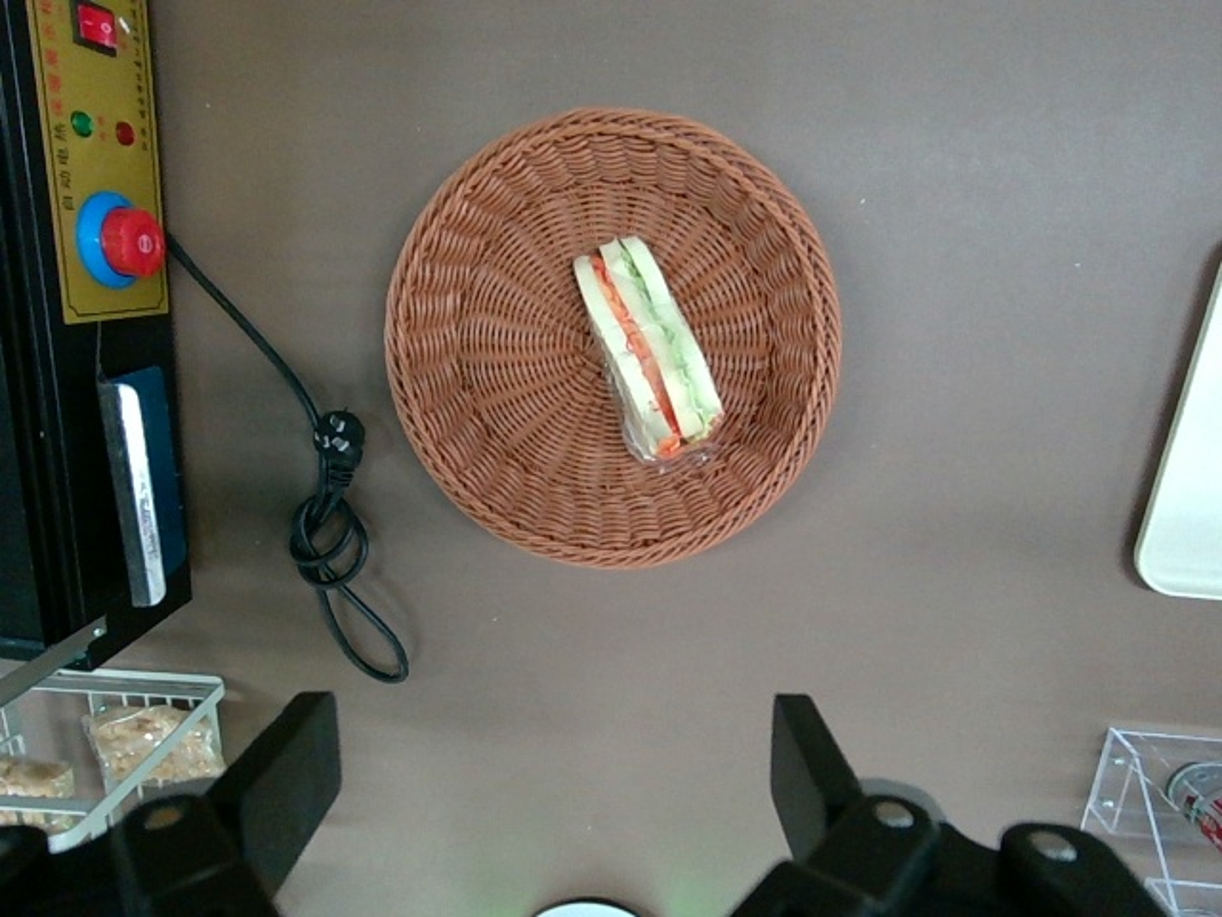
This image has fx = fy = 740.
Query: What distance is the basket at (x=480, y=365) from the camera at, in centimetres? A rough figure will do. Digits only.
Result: 52
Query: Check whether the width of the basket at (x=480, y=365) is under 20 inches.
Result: Yes
